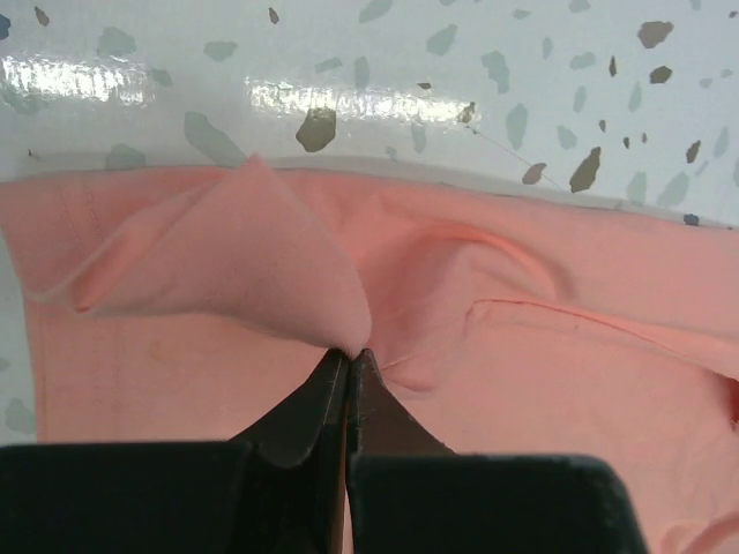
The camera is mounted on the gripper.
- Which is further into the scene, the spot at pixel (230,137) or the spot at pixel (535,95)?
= spot at pixel (535,95)
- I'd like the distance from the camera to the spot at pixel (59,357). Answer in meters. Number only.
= 0.173
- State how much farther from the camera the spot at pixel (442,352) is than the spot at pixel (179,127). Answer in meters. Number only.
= 0.062
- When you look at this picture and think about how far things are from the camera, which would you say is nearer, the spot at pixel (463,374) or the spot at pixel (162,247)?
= spot at pixel (162,247)
